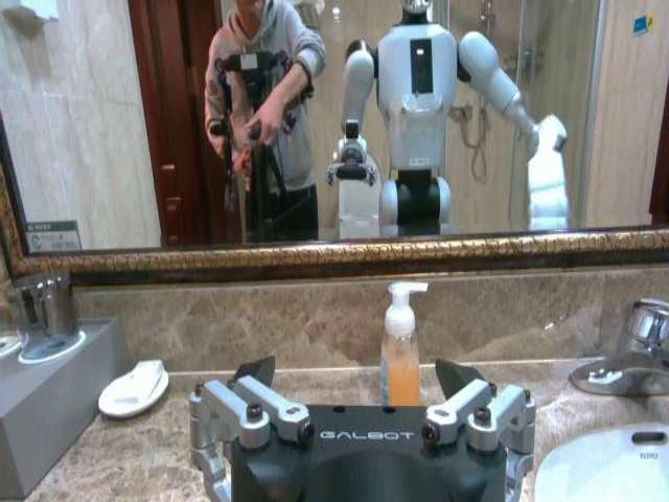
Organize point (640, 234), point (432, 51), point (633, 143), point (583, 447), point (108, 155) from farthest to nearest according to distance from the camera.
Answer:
point (633, 143)
point (432, 51)
point (108, 155)
point (640, 234)
point (583, 447)

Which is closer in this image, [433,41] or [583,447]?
[583,447]

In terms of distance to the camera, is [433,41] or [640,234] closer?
[640,234]

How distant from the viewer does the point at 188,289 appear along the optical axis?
0.485m

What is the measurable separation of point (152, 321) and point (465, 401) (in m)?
0.494

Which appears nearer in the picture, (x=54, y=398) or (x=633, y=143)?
(x=54, y=398)

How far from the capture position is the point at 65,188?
26.39 inches

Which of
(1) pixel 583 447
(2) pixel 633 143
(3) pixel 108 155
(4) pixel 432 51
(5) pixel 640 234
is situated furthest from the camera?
(2) pixel 633 143

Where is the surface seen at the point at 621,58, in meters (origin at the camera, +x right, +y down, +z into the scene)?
(1.346, -0.701, 1.564)

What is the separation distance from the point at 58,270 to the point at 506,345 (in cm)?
65.4

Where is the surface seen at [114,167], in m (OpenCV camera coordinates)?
(-0.537, -0.158, 0.799)

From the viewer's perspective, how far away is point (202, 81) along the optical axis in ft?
4.745

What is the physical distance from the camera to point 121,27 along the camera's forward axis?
0.843m

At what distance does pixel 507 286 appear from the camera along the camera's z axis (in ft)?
1.537

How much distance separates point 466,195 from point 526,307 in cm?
183.8

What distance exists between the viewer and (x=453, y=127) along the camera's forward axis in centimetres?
210.6

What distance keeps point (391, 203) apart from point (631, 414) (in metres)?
0.679

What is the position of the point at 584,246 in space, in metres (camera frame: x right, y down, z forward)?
(0.338, -0.009, 0.451)

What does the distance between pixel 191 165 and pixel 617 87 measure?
2.020 m

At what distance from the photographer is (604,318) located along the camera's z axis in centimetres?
47.1

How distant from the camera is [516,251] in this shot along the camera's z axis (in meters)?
0.456

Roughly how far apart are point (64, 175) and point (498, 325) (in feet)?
2.718

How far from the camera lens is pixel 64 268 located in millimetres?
480
